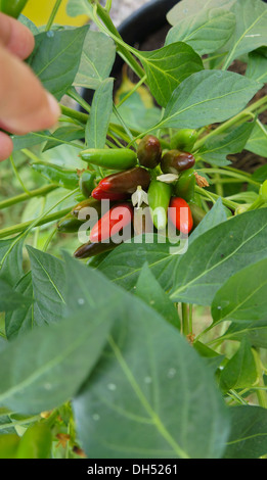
| est. length of the cluster of chili peppers | 90 mm |
| the red chili pepper near (126,181) real width | 13 mm |
| approx. length of the green chili pepper near (110,157) | 34 mm |
| width (the green chili pepper near (110,157)) | 12 mm |
| more distant of the large green leaf near (144,383) / the green chili pepper near (110,157) | The green chili pepper |
